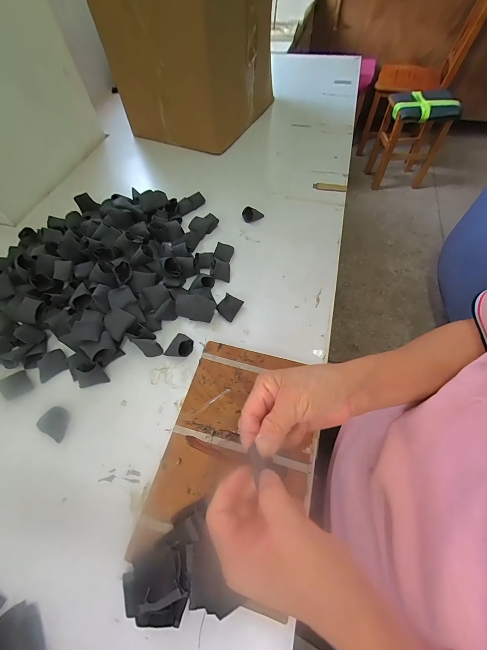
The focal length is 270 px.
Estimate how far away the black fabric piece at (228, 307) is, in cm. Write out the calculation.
Edges: (237, 298), (223, 318)
Real span ≈ 4.1 cm
Apparent span = √((237 − 223)² + (318 − 298)²) = 24 px
Distance = focal length × real span ÷ apparent span = 270 × 4.1 ÷ 24 = 46.1 cm
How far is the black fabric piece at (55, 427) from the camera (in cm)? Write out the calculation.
Edges: (65, 408), (46, 435)
Real span ≈ 4.5 cm
Apparent span = √((65 − 46)² + (435 − 408)²) = 33 px
Distance = focal length × real span ÷ apparent span = 270 × 4.5 ÷ 33 = 36.8 cm
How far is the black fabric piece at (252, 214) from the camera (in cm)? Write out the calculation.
Edges: (241, 215), (263, 215)
Real span ≈ 4.7 cm
Apparent span = 263 − 241 = 22 px
Distance = focal length × real span ÷ apparent span = 270 × 4.7 ÷ 22 = 57.7 cm
